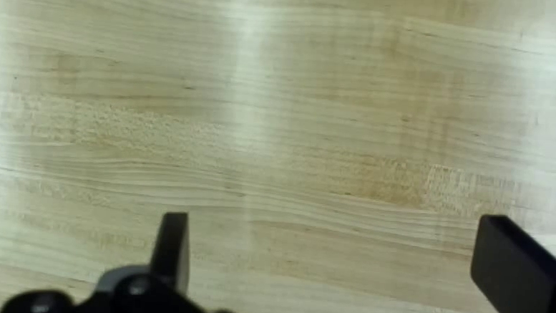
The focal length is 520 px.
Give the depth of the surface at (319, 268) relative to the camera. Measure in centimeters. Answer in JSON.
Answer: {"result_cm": 30.4}
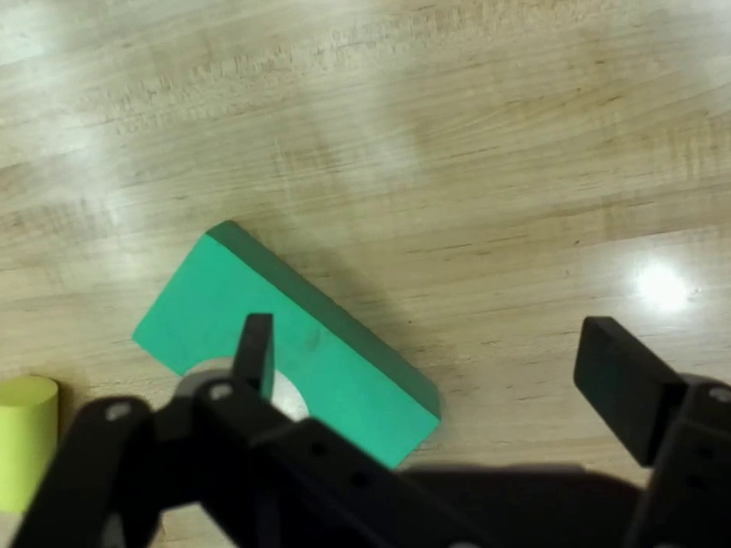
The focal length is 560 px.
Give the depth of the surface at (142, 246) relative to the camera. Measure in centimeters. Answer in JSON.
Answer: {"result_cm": 31.9}
